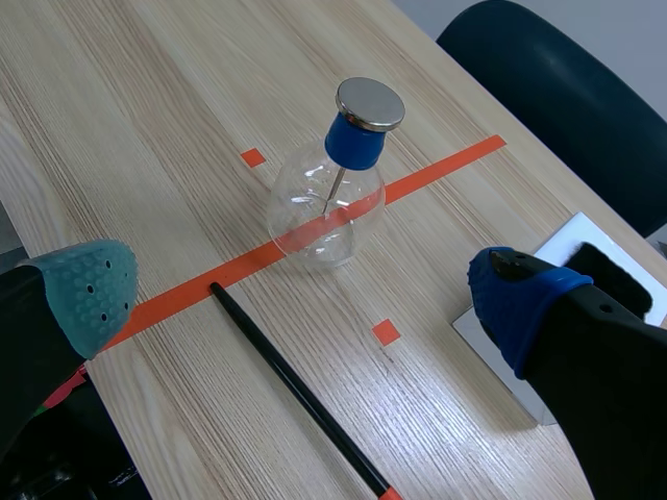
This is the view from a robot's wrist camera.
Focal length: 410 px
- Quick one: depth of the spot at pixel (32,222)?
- About 31.8 centimeters.
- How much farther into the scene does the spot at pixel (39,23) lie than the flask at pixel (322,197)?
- About 12.3 centimeters.
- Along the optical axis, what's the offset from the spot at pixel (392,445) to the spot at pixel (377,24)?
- About 29.9 centimeters.
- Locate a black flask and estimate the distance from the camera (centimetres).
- Can't see any black flask.
